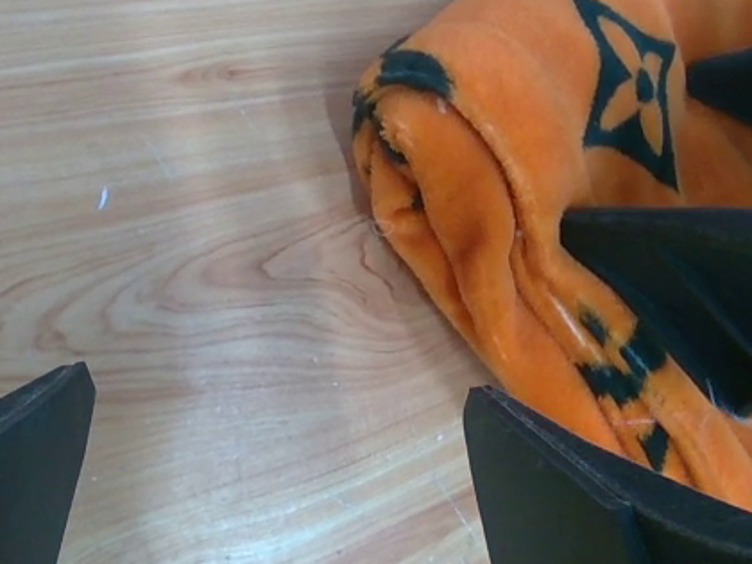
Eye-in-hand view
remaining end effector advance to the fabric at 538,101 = 0.10 meters
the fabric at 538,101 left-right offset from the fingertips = Right 0.08 meters
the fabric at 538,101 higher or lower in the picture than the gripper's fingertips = Higher
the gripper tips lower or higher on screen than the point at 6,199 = Lower
